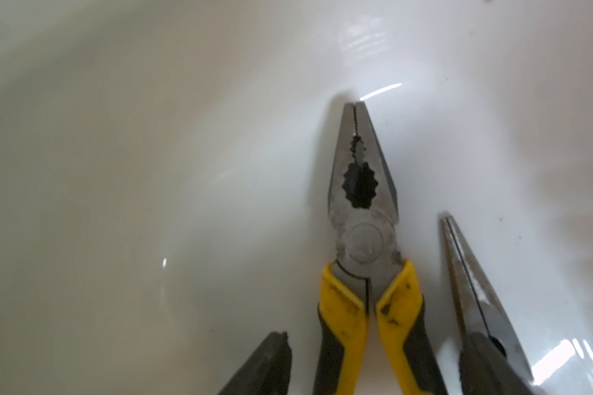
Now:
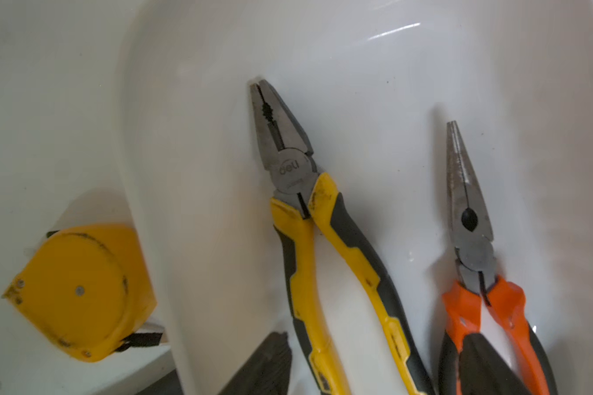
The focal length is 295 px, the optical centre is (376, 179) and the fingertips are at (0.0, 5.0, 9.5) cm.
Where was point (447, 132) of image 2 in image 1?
[443, 233]
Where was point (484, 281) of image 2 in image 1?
out of view
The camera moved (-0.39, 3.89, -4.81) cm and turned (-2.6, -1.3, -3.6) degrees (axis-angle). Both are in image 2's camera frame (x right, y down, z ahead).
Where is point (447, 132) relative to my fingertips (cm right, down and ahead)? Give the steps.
In image 1: (443, 233)
Lens distortion: small
With the camera's turn undone = (443, 233) rotated by (2.6, 1.3, 3.6) degrees = (446, 224)
Shift in y = 224 - 132 = 92 px
Pixels from centre = 224 - 179 = 45 px
Depth = (focal length * move down - pixels from centre * move ahead) / shift = (295 * 3.89 - 45 * (-4.81)) / 92 = (1147.55 - (-216.45)) / 92 = 1364 / 92 = 14.8 cm
Right of the camera ~ 3.6 cm
Down from the camera ~ -2.2 cm
From the fingertips = (right, down, depth) - fingertips = (3.6, -2.2, 14.8) - (0.0, 5.0, 9.5) = (3.6, -7.2, 5.3) cm
Between the fingers? no
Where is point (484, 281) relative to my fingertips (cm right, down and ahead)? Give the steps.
In image 1: out of view, so can't triangulate
Estimated depth ~ 13.9 cm
Right of the camera ~ 5.1 cm
Down from the camera ~ 4.5 cm
From the fingertips = (right, down, depth) - fingertips = (5.1, 4.5, 13.9) - (0.0, 5.0, 9.5) = (5.1, -0.5, 4.4) cm
Between the fingers? no
